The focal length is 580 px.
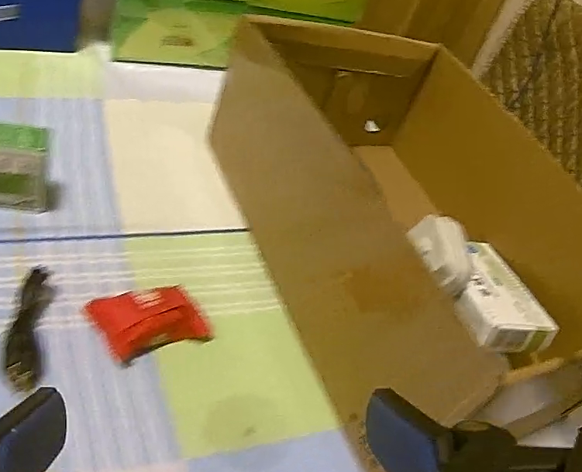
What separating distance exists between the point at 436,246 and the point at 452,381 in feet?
0.549

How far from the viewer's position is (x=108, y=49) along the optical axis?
57.7 centimetres

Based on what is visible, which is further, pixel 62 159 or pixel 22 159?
pixel 62 159

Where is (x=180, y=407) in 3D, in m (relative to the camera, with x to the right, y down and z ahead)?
(-0.064, 0.101, 0.327)

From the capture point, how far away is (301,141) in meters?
0.372

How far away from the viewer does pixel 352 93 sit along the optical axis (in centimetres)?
53.4

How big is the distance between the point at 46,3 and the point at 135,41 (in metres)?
0.101

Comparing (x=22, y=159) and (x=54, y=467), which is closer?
(x=54, y=467)

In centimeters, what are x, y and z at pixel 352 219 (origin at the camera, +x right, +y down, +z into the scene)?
(3.5, -1.0, 32.8)

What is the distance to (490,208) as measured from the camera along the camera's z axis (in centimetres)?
50.4

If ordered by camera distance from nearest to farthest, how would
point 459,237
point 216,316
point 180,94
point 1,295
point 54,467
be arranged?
point 54,467
point 1,295
point 216,316
point 459,237
point 180,94

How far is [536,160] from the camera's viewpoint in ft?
1.488

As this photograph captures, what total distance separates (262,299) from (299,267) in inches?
1.67

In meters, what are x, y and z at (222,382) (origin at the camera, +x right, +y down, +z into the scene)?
(-0.042, 0.091, 0.351)

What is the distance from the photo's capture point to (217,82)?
0.600 metres

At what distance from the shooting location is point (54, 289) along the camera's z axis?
0.355 m

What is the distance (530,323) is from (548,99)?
2.019ft

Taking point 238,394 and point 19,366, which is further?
point 238,394

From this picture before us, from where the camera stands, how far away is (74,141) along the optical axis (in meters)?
0.459

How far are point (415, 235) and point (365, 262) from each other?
137 mm

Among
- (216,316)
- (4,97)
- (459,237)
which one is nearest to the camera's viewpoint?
(216,316)

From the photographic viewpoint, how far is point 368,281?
12.64 inches

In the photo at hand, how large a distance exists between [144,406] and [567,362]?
0.236 metres
